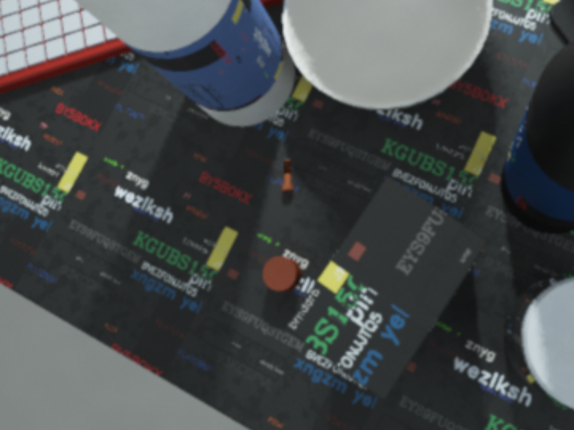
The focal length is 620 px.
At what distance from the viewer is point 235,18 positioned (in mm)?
379

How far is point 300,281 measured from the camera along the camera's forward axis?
48.7cm

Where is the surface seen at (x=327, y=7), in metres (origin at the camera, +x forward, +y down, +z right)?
(0.497, -0.171, 0.034)

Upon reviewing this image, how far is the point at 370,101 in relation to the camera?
46.8cm

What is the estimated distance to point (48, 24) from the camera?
563mm

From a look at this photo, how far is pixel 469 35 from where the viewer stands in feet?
1.491

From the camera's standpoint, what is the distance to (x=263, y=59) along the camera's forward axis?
441 mm

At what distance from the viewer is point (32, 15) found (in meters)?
0.568

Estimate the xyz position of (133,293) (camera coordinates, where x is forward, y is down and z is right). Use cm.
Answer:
(52.1, 6.3, -12.4)

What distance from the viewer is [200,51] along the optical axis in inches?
14.96

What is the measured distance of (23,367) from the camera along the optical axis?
158.0cm
